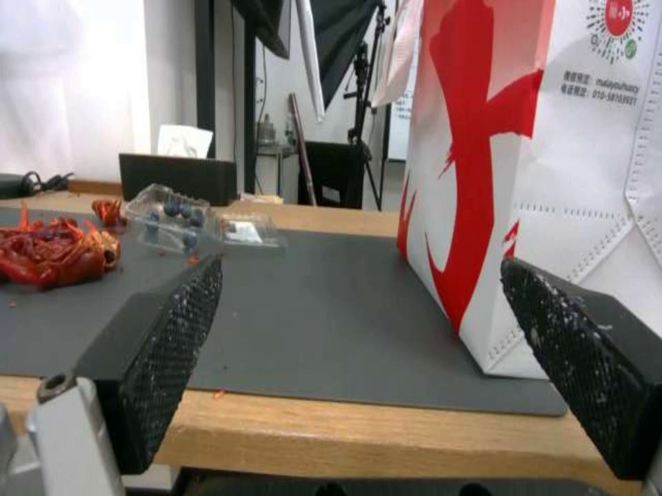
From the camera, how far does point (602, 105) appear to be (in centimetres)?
21.2

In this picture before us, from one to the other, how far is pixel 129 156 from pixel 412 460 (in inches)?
29.73

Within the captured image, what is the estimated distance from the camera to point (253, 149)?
1.447 meters

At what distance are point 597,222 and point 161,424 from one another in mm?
269

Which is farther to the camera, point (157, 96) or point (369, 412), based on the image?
point (157, 96)

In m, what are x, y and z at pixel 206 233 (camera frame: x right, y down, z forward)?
(-0.172, -0.014, 0.461)

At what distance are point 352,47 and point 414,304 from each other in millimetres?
1180

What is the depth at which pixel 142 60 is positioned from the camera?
0.787 metres

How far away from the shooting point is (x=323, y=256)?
0.477 m

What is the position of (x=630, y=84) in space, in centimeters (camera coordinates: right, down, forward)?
(19.3, -7.9, 21.2)

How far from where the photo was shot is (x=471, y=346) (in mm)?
255

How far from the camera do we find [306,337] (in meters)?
0.276

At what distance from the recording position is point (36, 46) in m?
0.787

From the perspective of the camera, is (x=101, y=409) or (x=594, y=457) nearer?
(x=101, y=409)

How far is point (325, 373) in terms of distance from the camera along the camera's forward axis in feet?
0.766

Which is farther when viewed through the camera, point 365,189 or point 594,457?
point 365,189

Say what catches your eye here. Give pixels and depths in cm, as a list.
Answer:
- bag [552, 172]: 21.5 cm
